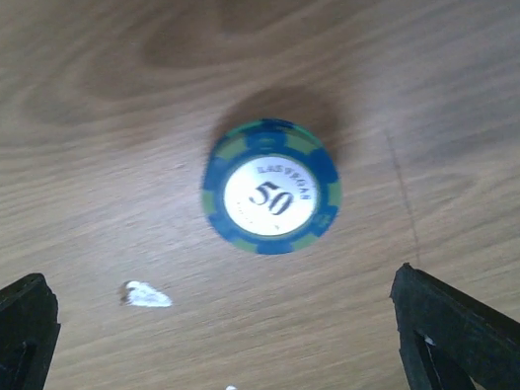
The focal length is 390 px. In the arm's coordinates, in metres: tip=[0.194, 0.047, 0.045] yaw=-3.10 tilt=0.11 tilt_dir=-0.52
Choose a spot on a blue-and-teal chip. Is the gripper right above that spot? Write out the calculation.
Blue-and-teal chip: at (271, 189)
Where the gripper would land: (232, 240)
Gap right in the image ≈ 0.012 m
Gap up in the image ≈ 0.018 m
Image right, in the arm's axes = (cos(yaw), sin(yaw)) = (cos(-3.10), sin(-3.10)) = (-0.999, -0.042)
Image up, in the arm's axes = (-sin(yaw), cos(yaw)) = (0.042, -0.999)
Move = gap right · image right + gap up · image up = 0.012 · (-0.999, -0.042) + 0.018 · (0.042, -0.999) = (-0.011, -0.018) m
Target = tip + move = (0.194, 0.047) + (-0.011, -0.018) = (0.183, 0.029) m
Length of the move = √((-0.011)² + (-0.018)²) = 0.021 m
Lined up (within 0.02 m)? 0.021 ≥ 0.02, so no
